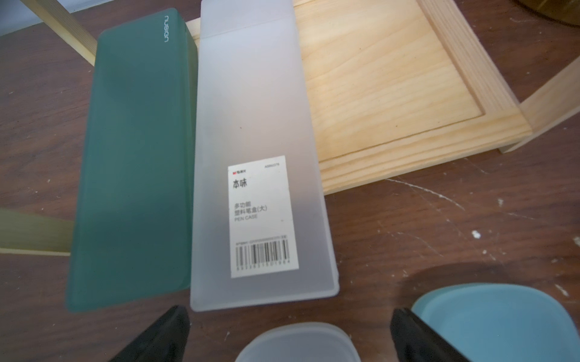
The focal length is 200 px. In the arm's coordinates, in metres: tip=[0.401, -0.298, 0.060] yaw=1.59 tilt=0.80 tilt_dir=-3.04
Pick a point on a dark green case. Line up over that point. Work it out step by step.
Dark green case: pixel (132, 172)
Spot straight below the gripper: (295, 295)
Offset right in the picture ~ -0.099 m
Offset up in the picture ~ 0.070 m
Picture right, in the arm's axes = (cos(yaw), sin(yaw)) = (cos(1.59), sin(1.59)) = (-0.019, 1.000)
Picture up, in the arm's axes = (-sin(yaw), cos(yaw)) = (-1.000, -0.019)
Move = offset right * picture right + offset up * picture up = -0.099 * (-0.019, 1.000) + 0.070 * (-1.000, -0.019) = (-0.068, -0.100) m
New position = tip + move = (0.401, -0.298) + (-0.068, -0.100) = (0.333, -0.398) m
Length of the move = sqrt((-0.068)**2 + (-0.100)**2) = 0.121 m
Lined up before moving (within 0.02 m)? 0.121 >= 0.02, so no
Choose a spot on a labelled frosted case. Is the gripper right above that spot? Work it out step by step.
Labelled frosted case: pixel (260, 125)
Spot straight below the gripper: (295, 295)
Offset right in the picture ~ -0.018 m
Offset up in the picture ~ 0.095 m
Picture right, in the arm's axes = (cos(yaw), sin(yaw)) = (cos(1.59), sin(1.59)) = (-0.019, 1.000)
Picture up, in the arm's axes = (-sin(yaw), cos(yaw)) = (-1.000, -0.019)
Move = offset right * picture right + offset up * picture up = -0.018 * (-0.019, 1.000) + 0.095 * (-1.000, -0.019) = (-0.095, -0.020) m
New position = tip + move = (0.401, -0.298) + (-0.095, -0.020) = (0.306, -0.318) m
Length of the move = sqrt((-0.095)**2 + (-0.020)**2) = 0.097 m
Lined up (within 0.02 m)? 0.097 >= 0.02, so no
